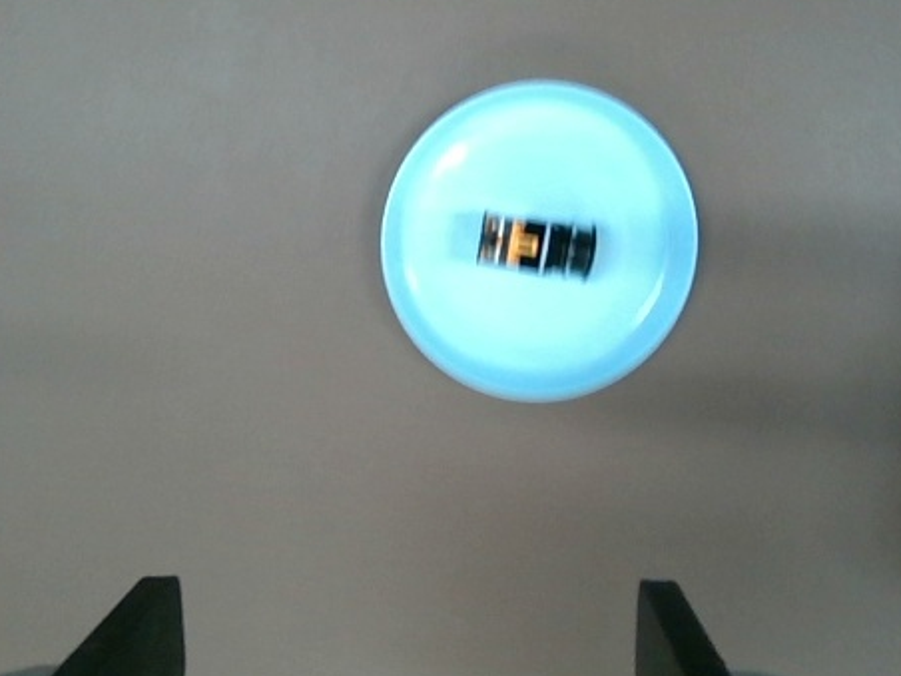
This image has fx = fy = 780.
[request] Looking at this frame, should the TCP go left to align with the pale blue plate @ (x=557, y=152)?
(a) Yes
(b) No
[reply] b
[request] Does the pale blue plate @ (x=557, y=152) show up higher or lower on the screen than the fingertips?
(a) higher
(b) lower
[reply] a
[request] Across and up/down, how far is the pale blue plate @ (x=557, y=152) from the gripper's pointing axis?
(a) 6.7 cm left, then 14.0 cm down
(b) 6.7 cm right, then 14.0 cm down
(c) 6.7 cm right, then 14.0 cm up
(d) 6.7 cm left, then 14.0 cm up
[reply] c
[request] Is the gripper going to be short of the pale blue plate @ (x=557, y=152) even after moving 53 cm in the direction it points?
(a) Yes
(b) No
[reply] b
